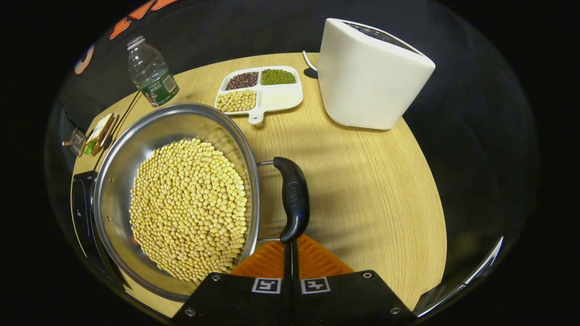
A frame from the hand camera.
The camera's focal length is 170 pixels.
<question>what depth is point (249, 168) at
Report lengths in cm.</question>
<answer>13.8 cm</answer>
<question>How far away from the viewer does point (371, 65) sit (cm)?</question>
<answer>12.7 cm</answer>
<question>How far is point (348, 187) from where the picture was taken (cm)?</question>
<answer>19.4 cm</answer>
